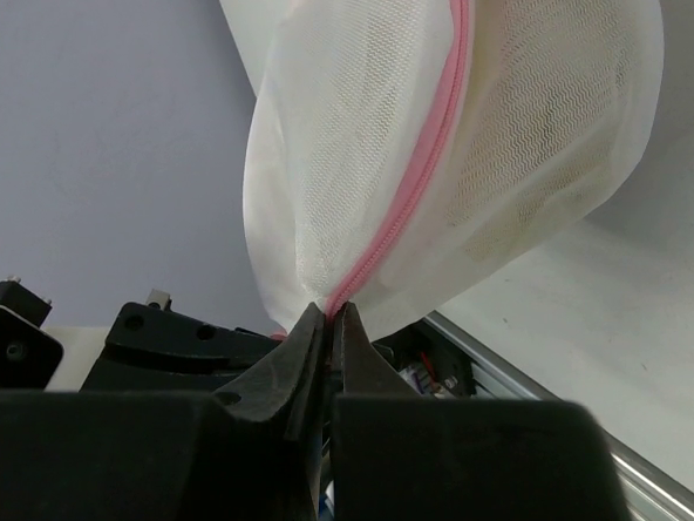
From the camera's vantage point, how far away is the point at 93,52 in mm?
519

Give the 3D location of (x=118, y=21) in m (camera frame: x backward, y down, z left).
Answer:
(-0.519, -0.273, 0.261)

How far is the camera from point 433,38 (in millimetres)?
117

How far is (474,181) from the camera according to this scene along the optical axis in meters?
0.134

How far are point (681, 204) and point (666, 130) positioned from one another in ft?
0.100

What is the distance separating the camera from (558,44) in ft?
0.401

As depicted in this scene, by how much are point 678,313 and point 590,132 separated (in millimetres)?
124

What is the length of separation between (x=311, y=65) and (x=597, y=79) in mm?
84

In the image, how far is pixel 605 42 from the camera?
12.2 cm

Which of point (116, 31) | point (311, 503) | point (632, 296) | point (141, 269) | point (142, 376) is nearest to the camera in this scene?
point (311, 503)

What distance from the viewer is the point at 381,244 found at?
0.432ft

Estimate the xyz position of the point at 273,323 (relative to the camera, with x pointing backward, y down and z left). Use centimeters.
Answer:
(-76.7, 10.4, 12.2)

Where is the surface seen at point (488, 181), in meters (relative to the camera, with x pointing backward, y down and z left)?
(-0.134, -0.023, -0.041)

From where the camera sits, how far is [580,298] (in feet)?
0.829

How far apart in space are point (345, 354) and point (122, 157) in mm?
573

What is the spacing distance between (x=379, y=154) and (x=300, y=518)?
0.293 feet

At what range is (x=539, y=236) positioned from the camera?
152 millimetres

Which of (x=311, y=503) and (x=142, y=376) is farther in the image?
(x=142, y=376)

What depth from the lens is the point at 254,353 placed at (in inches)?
7.21

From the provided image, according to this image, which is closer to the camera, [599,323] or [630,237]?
[630,237]

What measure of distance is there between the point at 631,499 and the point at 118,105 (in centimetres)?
62.6

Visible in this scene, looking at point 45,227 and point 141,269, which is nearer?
point 45,227

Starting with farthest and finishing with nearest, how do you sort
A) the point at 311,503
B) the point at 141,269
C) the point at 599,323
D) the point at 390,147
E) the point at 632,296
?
the point at 141,269, the point at 599,323, the point at 632,296, the point at 390,147, the point at 311,503
